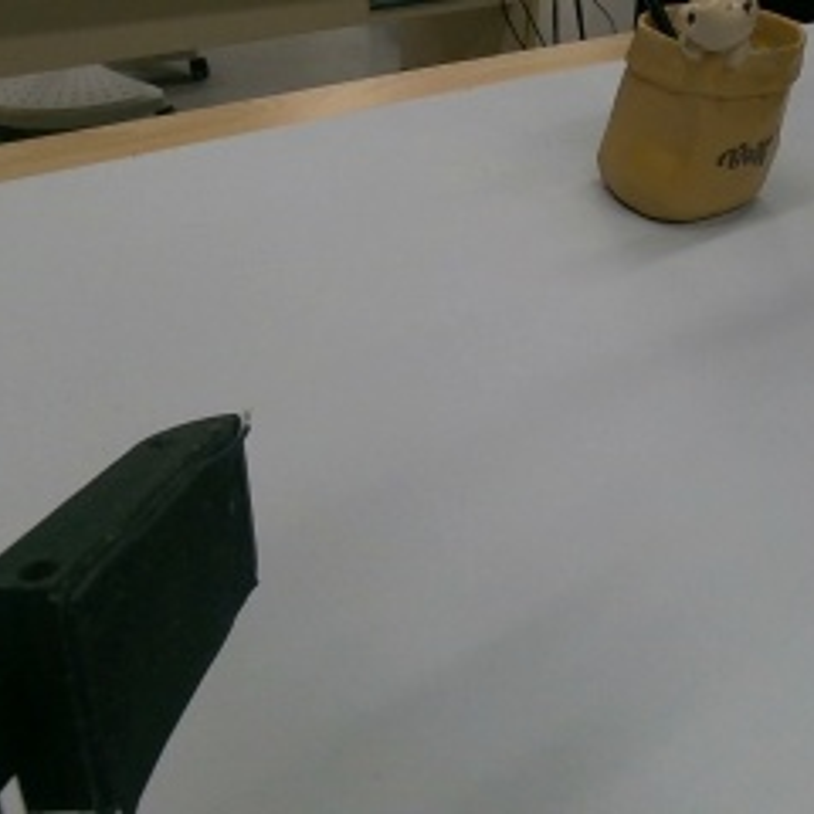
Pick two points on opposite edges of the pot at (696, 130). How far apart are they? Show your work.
Actual span ≈ 7.5 cm
Opposite edges: (617, 87), (776, 135)
Span in the image = √((776 − 617)² + (135 − 87)²) = 166 px
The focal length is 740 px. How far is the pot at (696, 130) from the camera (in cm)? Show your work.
Distance = focal length × actual span / span in the image = 740 × 7.5 / 166 = 33.4 cm
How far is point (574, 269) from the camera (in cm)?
31.7
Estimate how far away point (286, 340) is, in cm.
27.3
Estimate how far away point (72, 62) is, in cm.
124.8
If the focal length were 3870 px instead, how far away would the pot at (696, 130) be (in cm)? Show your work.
Distance = focal length × actual span / span in the image = 3870 × 7.5 / 166 = 174.8 cm
